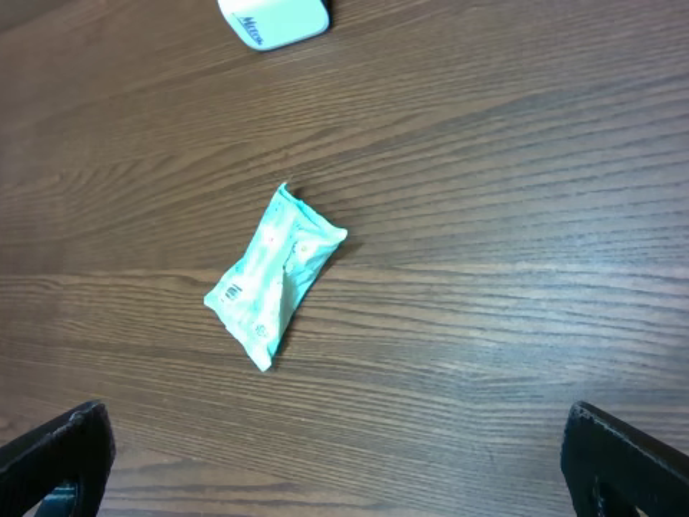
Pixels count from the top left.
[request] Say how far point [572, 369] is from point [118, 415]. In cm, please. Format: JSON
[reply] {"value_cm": 39.1}
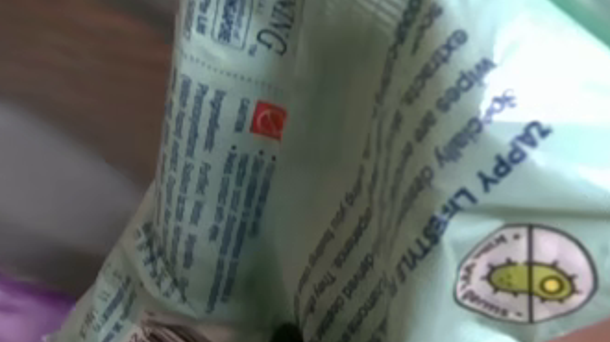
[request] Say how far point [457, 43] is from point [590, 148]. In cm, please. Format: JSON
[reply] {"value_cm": 1.7}
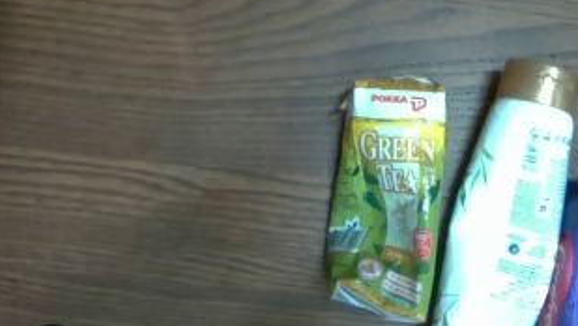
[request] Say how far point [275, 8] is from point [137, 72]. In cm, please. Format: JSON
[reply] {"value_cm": 9.5}
